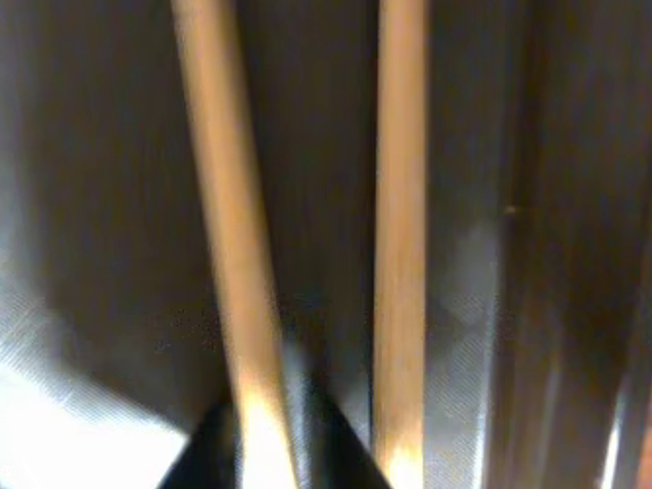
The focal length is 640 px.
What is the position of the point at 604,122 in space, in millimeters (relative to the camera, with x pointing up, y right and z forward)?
(16, 35, 84)

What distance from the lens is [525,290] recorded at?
9.4cm

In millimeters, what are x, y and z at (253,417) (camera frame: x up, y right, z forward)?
(-25, -11, 91)

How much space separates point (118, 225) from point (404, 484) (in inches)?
2.23

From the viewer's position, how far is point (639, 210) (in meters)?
0.087

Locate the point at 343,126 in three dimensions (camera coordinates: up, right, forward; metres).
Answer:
(0.016, 0.002, 0.083)

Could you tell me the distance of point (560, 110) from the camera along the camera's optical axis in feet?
0.277

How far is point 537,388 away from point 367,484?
4.0 cm

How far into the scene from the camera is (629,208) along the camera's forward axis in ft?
0.285

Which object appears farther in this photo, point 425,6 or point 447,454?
point 447,454

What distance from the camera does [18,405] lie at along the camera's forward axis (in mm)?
91

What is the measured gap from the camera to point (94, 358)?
3.55 inches

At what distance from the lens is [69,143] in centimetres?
7.9

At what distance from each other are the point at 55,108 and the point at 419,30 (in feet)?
0.153

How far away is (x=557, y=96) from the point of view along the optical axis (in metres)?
0.084

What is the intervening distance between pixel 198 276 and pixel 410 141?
3.4 centimetres

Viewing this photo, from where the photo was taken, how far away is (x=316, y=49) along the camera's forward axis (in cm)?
7.9

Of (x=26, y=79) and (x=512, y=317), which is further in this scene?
(x=512, y=317)

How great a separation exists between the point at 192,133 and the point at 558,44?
0.155 feet

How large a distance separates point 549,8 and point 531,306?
41mm
